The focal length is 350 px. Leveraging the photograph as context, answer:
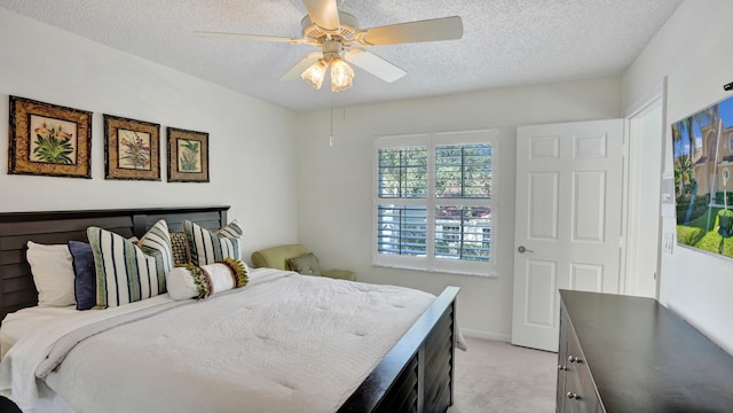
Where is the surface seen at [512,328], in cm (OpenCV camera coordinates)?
(142, 118, 338)

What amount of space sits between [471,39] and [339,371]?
2.15 meters

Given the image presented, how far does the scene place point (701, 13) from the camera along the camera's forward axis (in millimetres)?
1634

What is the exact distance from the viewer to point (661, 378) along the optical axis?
1.10 m

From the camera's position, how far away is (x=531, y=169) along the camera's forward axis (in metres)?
3.23

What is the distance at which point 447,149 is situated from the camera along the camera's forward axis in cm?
367

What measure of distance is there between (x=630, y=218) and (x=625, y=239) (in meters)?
0.18

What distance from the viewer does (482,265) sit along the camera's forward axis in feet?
11.6

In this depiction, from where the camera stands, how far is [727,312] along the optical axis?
1.34 m

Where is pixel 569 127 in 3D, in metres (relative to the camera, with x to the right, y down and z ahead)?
(1.79, -0.69, 3.07)

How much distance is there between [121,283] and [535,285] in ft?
10.6

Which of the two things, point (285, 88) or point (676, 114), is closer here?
point (676, 114)

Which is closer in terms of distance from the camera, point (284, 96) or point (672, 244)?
point (672, 244)

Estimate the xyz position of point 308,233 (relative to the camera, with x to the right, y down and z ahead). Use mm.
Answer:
(-736, 343, 4434)

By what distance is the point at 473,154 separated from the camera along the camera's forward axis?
356cm

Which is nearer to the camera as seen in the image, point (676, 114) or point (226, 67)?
point (676, 114)

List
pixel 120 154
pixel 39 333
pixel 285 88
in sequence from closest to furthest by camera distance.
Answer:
pixel 39 333 < pixel 120 154 < pixel 285 88

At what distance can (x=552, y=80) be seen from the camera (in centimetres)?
316

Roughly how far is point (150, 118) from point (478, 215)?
3073 millimetres

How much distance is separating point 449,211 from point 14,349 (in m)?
3.32

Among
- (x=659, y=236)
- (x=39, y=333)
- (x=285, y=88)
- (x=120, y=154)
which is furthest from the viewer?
(x=285, y=88)

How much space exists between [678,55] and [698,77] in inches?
12.9

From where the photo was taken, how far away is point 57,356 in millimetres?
1557
